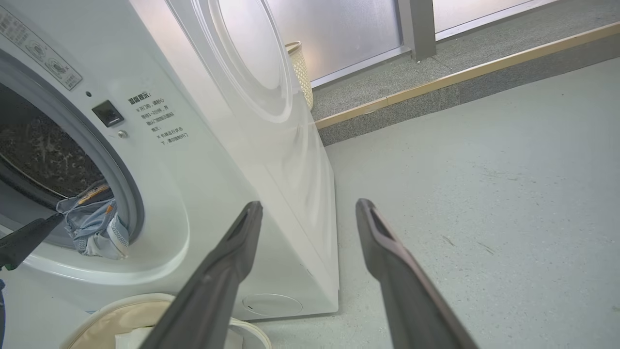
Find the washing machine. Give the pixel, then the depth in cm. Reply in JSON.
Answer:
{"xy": [203, 169], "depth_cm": 23.9}

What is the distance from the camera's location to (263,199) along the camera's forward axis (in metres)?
0.272

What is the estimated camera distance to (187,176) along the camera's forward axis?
246 mm

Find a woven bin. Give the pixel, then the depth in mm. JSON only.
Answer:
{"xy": [302, 68], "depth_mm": 851}

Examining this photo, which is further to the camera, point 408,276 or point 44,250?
point 44,250

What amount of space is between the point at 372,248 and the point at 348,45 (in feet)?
3.760

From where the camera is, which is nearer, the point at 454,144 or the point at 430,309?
the point at 430,309

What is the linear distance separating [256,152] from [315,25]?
0.991m

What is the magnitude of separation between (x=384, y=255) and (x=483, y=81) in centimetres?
97.6

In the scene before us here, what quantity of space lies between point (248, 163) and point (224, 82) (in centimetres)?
8.9

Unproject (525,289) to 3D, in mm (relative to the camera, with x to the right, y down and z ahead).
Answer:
(368, 196, 388)

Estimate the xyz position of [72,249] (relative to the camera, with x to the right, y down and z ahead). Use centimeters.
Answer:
(-40.1, 12.8, 38.7)

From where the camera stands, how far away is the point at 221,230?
0.987ft

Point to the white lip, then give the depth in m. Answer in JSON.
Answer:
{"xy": [88, 265], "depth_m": 0.419}

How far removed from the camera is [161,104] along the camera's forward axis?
19.8 cm

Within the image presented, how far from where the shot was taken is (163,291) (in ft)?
1.371

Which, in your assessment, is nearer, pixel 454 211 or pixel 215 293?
pixel 215 293

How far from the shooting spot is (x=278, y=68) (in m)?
0.452

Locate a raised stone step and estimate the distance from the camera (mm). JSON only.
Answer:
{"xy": [435, 91], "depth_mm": 820}

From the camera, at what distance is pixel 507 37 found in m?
0.841

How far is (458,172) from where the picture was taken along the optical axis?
636 millimetres
